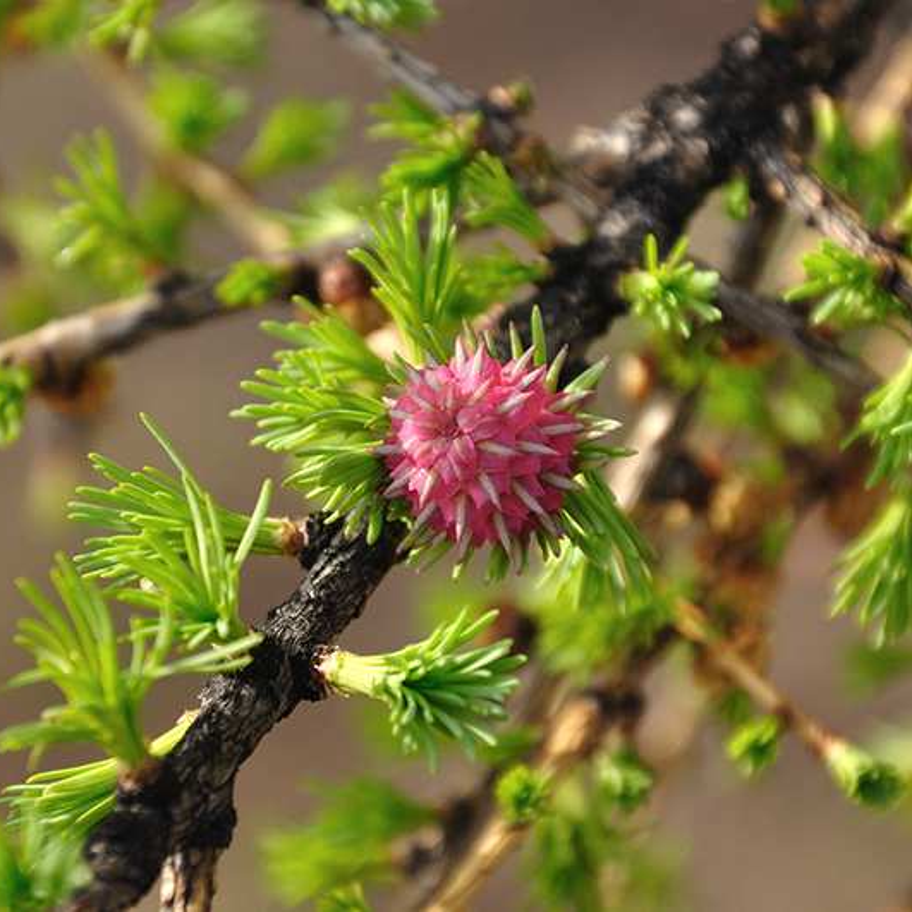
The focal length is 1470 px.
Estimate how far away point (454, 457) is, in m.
0.086
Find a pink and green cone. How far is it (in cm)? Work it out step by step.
Location: (486, 454)
Edge pixels: (425, 562), (541, 364)
Apparent span = √((541 − 425)² + (562 − 364)²) = 229 px
True span ≈ 1.4 cm
Distance = focal length × true span ÷ apparent span = 1470 × 1.4 ÷ 229 = 9.0 cm
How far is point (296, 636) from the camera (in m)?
0.087
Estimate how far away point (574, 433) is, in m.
0.089
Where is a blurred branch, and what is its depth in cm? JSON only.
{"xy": [55, 347], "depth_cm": 11.9}
